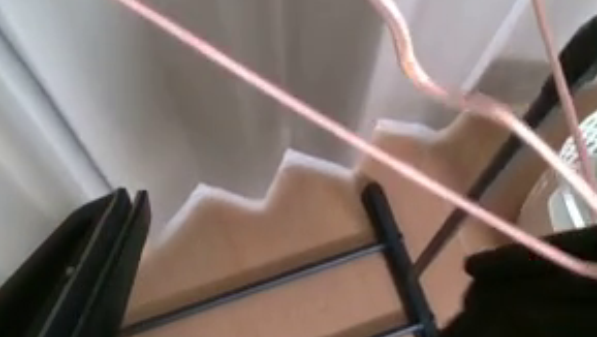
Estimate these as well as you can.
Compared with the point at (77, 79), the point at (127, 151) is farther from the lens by 196 mm.
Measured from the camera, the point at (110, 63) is 768 mm away.
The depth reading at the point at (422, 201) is 1315 mm.
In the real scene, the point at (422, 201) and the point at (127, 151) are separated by 617 mm, point to point.
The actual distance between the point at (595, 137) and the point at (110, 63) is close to 841 mm.
